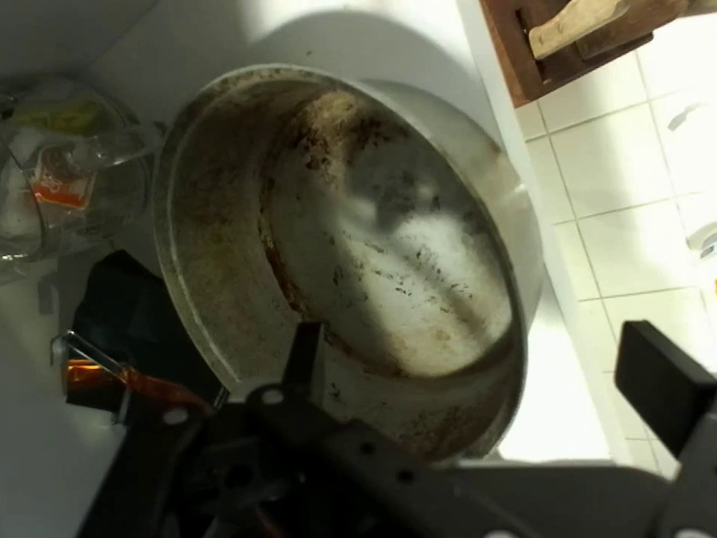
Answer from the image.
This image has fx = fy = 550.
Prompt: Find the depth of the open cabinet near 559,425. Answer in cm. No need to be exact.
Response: 23 cm

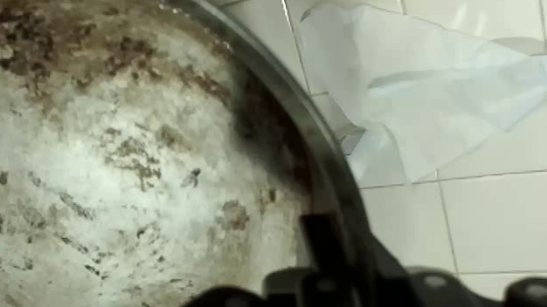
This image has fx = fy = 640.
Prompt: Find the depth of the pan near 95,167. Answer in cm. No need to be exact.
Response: 19 cm

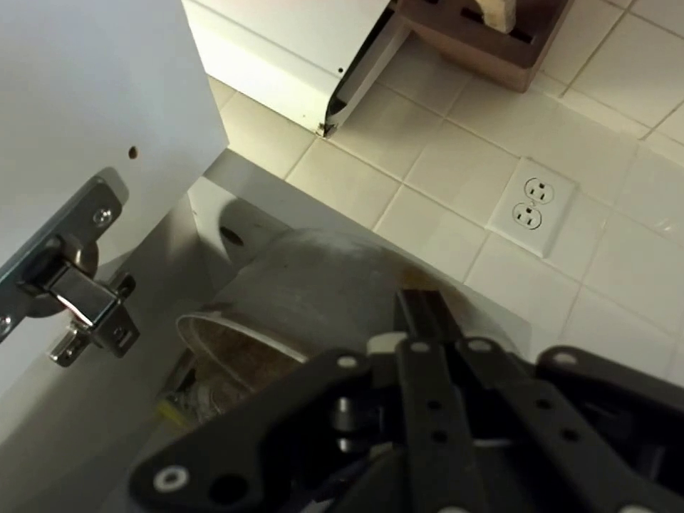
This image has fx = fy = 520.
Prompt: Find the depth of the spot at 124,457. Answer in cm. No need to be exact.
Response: 37 cm

